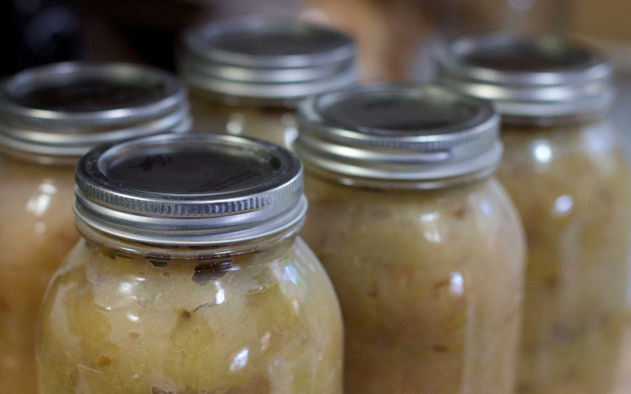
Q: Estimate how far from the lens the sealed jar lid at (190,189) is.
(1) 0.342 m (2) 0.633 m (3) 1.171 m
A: 1
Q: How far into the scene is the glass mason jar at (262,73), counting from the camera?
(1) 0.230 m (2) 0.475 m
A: 2
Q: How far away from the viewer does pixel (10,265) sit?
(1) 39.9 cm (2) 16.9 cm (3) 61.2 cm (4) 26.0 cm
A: 1
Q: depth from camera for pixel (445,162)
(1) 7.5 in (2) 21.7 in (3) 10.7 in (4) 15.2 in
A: 4
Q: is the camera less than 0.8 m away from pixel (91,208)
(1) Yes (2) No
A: 1
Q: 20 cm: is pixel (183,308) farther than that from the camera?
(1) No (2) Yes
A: 2
